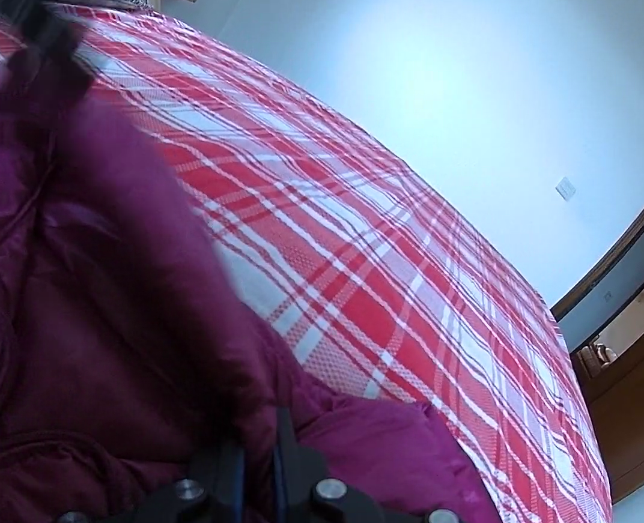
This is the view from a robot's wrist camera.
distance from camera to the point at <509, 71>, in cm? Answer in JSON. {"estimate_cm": 157.0}
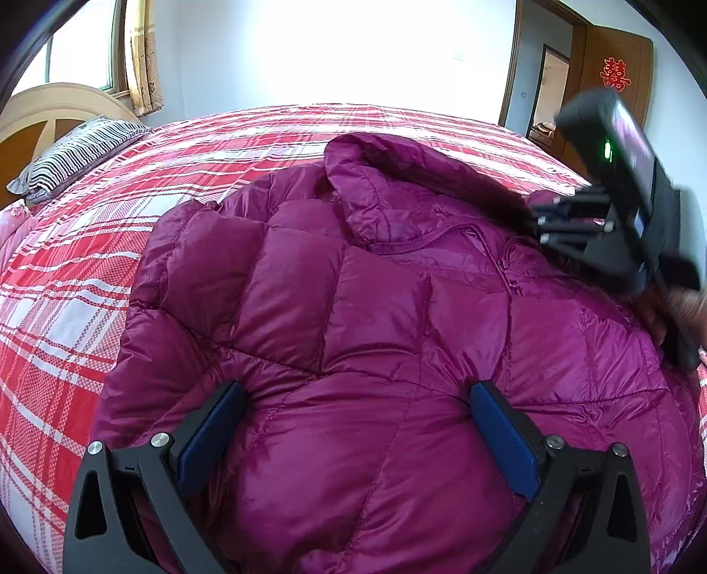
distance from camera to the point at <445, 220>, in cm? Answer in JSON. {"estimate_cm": 16.6}
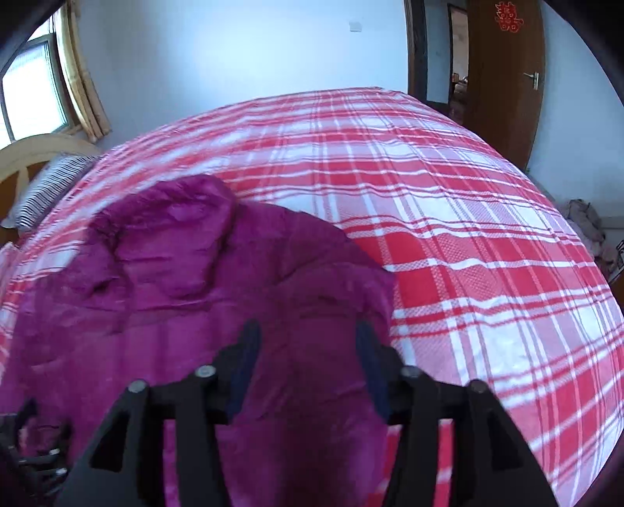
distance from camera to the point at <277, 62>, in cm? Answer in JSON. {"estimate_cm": 137.7}
